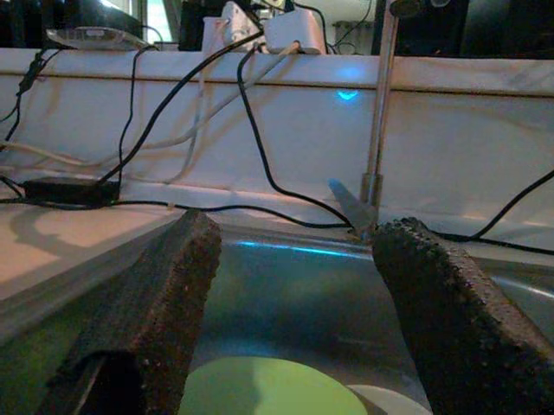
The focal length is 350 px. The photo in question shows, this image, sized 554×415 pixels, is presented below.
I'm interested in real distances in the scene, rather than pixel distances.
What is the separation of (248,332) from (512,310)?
42.0 cm

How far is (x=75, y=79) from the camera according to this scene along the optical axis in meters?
0.550

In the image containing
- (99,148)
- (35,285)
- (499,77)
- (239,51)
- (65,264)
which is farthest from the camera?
(99,148)

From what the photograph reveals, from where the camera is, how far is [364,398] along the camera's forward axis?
33.4 centimetres

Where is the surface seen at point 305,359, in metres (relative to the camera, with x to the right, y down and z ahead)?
(0.038, 0.198, 0.439)

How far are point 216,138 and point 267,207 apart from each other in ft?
0.412

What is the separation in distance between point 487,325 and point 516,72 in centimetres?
45.5

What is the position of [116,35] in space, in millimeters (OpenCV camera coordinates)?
(-219, -230, 477)

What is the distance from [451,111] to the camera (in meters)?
0.444

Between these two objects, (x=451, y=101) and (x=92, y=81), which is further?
(x=92, y=81)

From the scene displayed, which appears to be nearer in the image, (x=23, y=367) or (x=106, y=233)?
(x=23, y=367)

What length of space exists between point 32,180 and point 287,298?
17.86 inches

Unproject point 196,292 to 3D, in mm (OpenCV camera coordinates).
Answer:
(-18, 21, 80)

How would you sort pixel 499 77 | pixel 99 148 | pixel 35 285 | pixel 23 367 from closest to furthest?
pixel 23 367, pixel 35 285, pixel 499 77, pixel 99 148

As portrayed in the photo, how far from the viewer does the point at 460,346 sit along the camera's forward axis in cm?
6.6

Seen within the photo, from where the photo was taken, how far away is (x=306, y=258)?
431 millimetres

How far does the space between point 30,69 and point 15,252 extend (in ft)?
1.039

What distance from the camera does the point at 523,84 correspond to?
0.406 m

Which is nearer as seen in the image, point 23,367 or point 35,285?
point 23,367

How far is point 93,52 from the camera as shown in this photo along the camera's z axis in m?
0.524

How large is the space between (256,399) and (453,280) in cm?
34.5

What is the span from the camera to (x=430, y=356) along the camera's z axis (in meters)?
0.076

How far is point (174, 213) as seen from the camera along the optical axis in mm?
518
